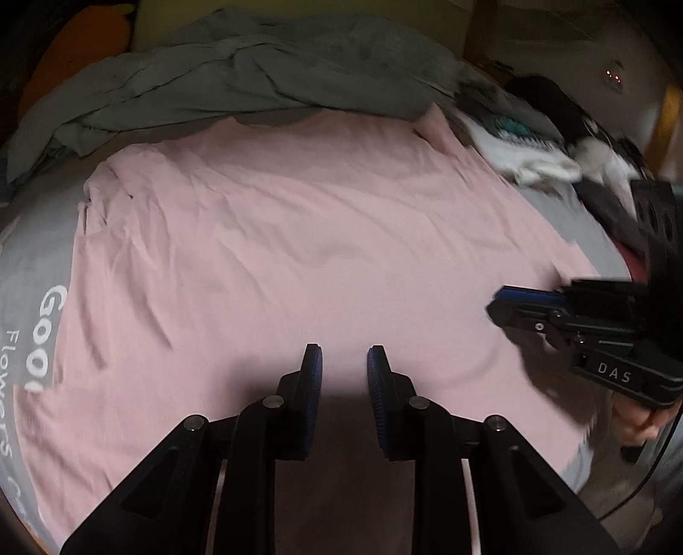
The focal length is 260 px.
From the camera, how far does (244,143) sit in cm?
25.0

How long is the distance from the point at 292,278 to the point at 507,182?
0.311 metres

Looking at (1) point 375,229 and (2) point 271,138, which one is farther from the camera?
(2) point 271,138

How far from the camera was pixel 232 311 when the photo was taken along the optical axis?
122mm

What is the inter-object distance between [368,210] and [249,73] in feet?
1.415

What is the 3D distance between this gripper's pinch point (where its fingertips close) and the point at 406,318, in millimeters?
40

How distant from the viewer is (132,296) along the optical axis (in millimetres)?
110

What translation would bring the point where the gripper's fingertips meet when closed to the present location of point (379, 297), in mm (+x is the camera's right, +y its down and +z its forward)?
(22, -28, 12)

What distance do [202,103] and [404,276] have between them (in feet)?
1.606

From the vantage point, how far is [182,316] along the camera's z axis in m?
0.114

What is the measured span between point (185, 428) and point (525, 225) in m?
0.311

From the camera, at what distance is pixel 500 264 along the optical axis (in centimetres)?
17.8

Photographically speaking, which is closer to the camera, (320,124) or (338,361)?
(338,361)

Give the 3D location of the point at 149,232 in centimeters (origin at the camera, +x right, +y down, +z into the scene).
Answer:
(-13.0, -3.6, 14.2)

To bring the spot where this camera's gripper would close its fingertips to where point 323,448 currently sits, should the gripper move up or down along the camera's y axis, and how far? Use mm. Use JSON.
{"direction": "down", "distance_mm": 30}

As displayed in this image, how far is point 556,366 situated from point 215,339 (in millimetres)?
207

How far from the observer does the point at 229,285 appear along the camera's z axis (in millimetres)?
132

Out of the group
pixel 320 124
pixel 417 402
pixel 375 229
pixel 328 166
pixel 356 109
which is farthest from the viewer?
pixel 356 109

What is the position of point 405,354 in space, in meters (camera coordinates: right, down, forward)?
(0.032, 0.033, 0.121)

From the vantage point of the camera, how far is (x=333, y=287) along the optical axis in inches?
5.61

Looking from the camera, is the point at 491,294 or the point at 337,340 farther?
the point at 491,294

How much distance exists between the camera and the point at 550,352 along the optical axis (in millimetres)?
132

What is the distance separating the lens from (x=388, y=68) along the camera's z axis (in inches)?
18.84

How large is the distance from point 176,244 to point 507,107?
44.9 cm

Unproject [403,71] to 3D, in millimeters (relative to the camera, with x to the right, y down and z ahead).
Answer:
(164, -553, 496)

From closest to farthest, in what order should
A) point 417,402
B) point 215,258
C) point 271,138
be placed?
point 417,402 < point 215,258 < point 271,138

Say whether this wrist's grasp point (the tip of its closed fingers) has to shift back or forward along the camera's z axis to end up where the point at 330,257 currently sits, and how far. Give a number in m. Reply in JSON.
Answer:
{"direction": "forward", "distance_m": 0.026}
